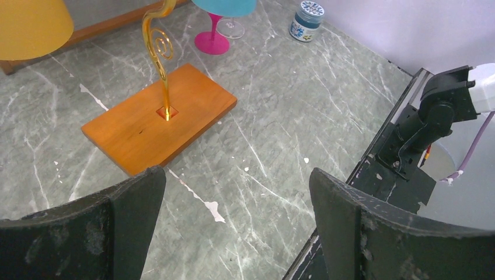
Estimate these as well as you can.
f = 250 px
To bring the tool in line with the gold pole, nudge it left.
Counting only the direction the gripper points, the gold pole is ahead of the jaw tips by 0.376 m.
